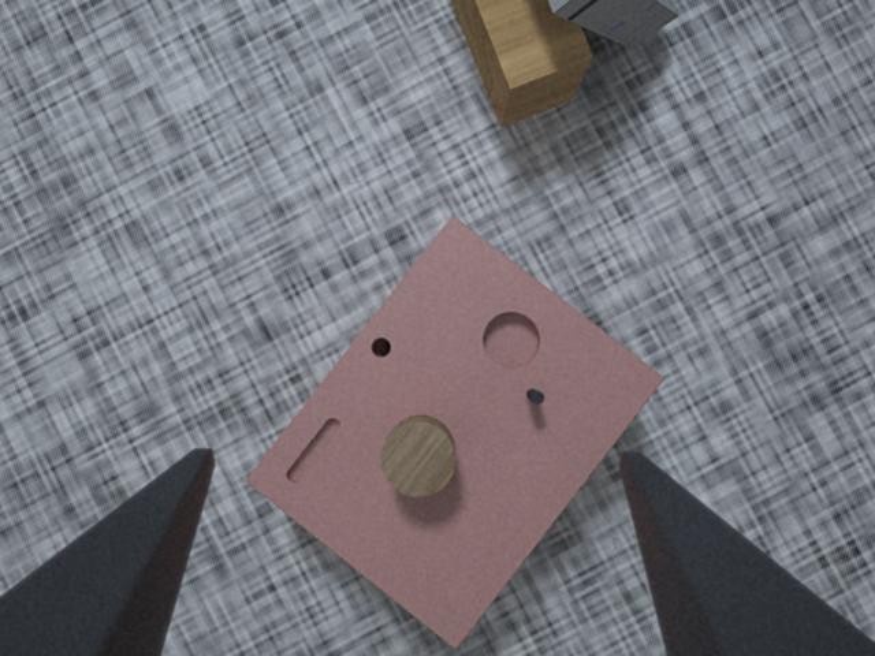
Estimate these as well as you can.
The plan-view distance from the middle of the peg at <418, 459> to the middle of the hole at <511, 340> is 0.053 meters.
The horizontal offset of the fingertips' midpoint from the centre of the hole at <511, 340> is 0.041 meters.
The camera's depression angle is 88 degrees.
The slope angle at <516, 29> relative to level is 0 degrees.
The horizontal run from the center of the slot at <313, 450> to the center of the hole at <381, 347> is 0.047 meters.
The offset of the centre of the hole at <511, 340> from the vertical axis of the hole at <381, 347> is 0.050 meters.
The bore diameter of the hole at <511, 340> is 0.022 meters.
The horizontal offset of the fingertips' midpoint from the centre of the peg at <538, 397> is 0.039 meters.
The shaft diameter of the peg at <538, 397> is 0.005 meters.
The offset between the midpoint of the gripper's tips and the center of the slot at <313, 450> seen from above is 0.047 meters.
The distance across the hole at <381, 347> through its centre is 0.008 meters.
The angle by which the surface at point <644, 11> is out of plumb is 0 degrees.
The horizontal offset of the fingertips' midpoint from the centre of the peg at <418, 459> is 0.014 meters.
